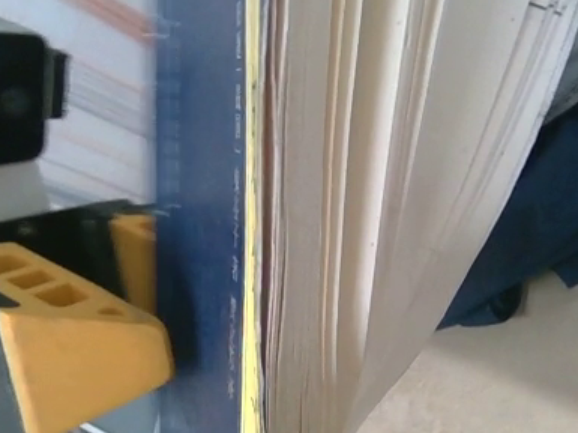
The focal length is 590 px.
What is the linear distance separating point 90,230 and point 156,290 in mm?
43

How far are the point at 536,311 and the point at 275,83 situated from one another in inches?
10.64

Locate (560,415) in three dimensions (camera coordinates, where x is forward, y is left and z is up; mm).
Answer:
(265, -126, -92)

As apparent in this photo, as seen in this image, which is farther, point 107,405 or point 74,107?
point 74,107

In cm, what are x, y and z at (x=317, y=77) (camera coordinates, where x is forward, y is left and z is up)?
(6.3, -0.3, 1.4)

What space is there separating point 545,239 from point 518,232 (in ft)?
0.043

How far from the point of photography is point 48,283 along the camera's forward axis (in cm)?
15.2

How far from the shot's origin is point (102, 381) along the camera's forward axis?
139 millimetres

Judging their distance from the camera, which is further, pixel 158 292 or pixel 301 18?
pixel 158 292

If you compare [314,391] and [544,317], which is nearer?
[314,391]

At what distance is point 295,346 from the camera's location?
66 mm

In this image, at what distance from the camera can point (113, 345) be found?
138mm

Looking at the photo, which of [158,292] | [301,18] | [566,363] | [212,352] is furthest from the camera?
[566,363]

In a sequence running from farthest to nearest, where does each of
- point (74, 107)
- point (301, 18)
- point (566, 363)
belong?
1. point (74, 107)
2. point (566, 363)
3. point (301, 18)

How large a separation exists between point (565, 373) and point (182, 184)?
8.42 inches

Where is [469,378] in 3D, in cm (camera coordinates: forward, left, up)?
(30.8, -9.6, -8.6)

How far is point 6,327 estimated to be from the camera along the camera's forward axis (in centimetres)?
13.3

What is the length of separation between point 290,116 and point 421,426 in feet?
0.974

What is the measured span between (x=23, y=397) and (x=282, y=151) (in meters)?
0.108

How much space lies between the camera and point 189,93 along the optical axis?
0.469ft

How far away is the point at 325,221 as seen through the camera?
67mm

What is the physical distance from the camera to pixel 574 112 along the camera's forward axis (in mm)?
263

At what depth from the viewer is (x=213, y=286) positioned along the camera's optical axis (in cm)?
13.2
